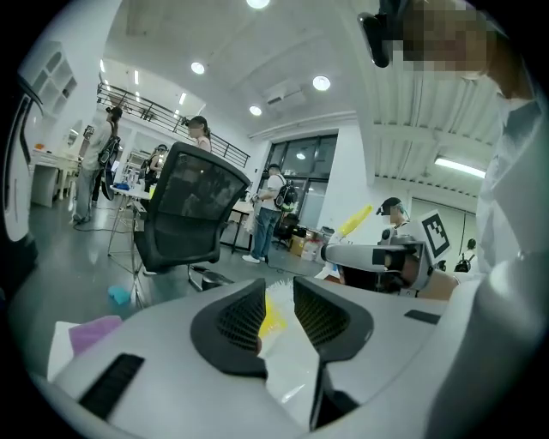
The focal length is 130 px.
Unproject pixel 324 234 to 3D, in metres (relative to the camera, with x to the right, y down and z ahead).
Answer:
(1.240, 0.432, 3.219)

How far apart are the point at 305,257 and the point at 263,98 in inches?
235.79

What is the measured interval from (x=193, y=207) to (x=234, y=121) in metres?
6.976

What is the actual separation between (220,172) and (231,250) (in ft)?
6.332

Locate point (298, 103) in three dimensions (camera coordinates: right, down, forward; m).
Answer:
(0.832, -4.434, 4.031)

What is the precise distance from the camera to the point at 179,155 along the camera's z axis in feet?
1.365

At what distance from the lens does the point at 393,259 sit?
0.118m

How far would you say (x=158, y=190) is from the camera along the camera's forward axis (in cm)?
43.7

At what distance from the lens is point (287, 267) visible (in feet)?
7.404

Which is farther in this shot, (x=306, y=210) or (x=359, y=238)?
(x=306, y=210)

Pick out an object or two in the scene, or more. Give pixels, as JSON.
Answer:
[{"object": "cup", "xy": [273, 318]}]

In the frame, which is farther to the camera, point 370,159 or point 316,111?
point 316,111

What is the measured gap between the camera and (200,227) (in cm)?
70.1

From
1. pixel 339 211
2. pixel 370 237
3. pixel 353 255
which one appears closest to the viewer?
pixel 353 255

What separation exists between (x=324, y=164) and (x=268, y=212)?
3660 millimetres

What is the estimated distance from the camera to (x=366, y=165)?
2388 millimetres

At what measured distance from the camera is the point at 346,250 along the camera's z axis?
5.77 inches

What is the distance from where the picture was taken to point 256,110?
4614 millimetres
